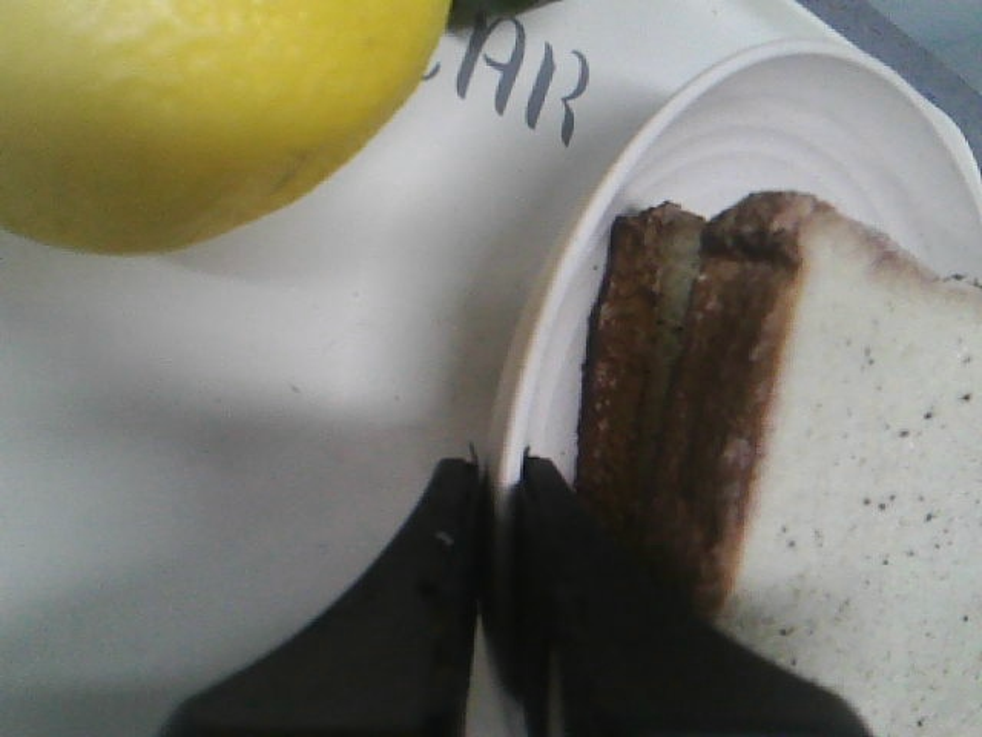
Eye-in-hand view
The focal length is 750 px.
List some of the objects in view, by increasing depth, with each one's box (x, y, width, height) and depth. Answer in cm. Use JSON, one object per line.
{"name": "yellow lemon", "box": [0, 0, 450, 253], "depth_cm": 9.3}
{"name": "bread slice", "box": [632, 193, 350, 544], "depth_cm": 11.9}
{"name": "bread slice", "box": [577, 203, 127, 345], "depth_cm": 13.4}

